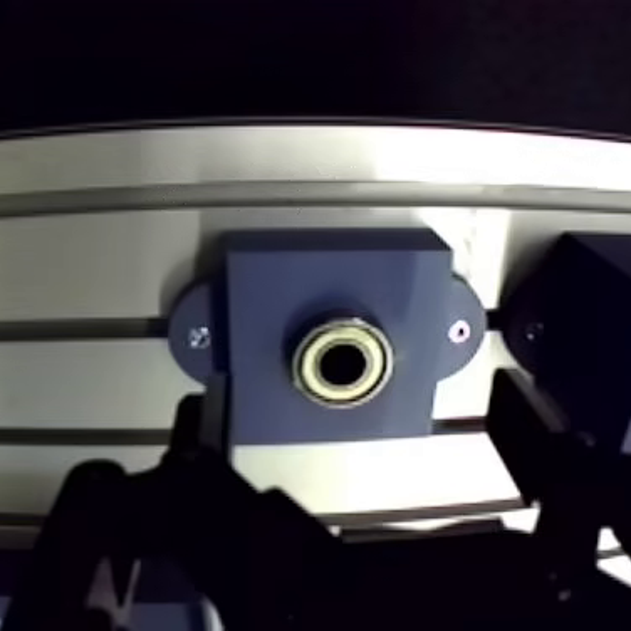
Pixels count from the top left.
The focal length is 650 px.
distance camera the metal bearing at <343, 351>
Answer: 21.8cm
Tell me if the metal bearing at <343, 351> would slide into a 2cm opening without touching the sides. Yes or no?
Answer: No
